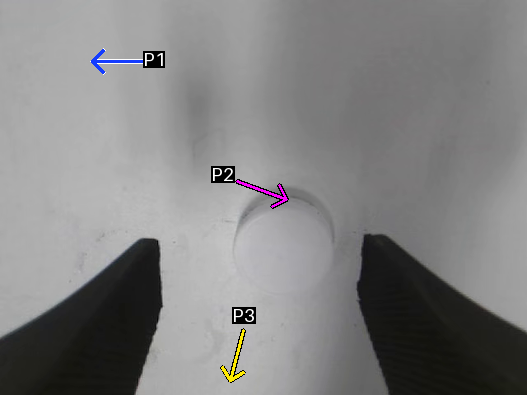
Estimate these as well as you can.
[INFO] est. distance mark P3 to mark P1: 15 centimetres
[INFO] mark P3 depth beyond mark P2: 3 centimetres
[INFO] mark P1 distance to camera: 15 centimetres
